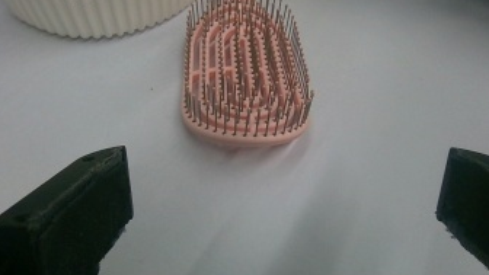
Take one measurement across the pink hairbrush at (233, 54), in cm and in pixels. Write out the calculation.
True span ~ 7.8 cm
Opposite edges: (185, 54), (301, 54)
Span in the image = 301 - 185 = 116 px
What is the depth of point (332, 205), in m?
0.159
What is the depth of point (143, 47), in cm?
21.2
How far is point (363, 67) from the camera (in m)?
0.227
